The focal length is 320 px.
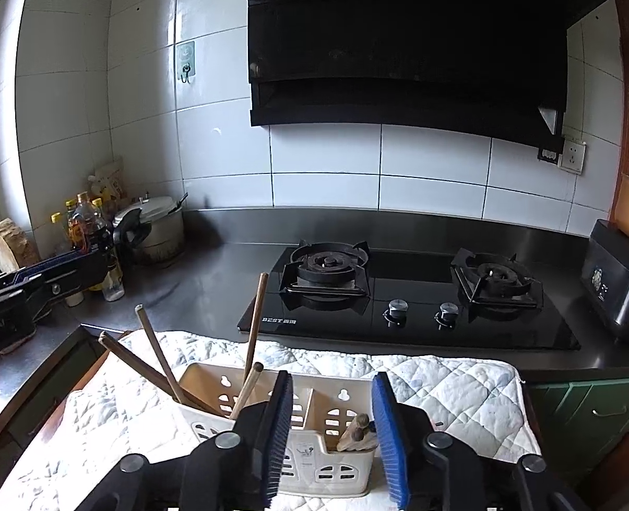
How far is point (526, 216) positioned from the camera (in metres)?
0.868

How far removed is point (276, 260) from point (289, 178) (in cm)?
26.2

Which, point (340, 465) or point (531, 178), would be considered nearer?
point (340, 465)

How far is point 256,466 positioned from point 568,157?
1124 mm

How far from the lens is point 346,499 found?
0.920 ft

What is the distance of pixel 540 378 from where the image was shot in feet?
1.544

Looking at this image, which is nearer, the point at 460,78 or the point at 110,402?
the point at 110,402

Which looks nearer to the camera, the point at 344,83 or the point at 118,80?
the point at 344,83

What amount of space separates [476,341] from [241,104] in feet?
2.988

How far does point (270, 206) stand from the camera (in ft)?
3.345

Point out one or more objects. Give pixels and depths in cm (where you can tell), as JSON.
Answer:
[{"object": "cream slotted plastic utensil caddy", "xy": [325, 462], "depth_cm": 25.3}, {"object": "black gas hob", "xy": [403, 300]}, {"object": "white quilted cloth", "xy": [435, 394], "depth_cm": 41.9}]

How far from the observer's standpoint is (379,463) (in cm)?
32.2

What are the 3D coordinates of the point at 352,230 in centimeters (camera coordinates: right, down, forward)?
(11.6, -7.8, 98.5)

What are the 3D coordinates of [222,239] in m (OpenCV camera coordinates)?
(-0.313, -0.060, 1.070)

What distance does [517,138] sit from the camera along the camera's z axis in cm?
72.6

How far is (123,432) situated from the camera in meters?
0.356

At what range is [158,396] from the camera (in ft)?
1.403

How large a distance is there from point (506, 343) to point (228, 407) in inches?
20.84
